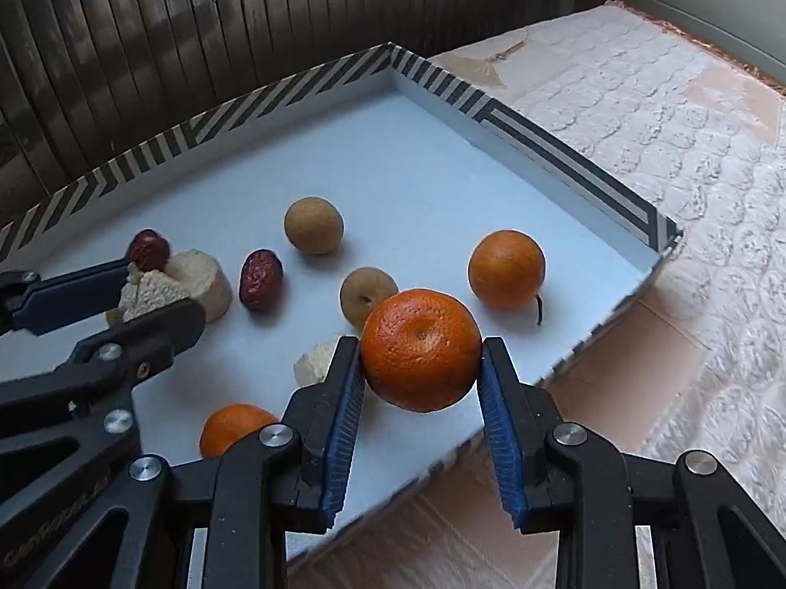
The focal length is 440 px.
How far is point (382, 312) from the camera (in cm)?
11.8
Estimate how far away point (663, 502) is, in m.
0.059
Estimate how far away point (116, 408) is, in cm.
8.4
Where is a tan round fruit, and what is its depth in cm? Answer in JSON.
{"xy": [311, 224], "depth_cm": 19.0}
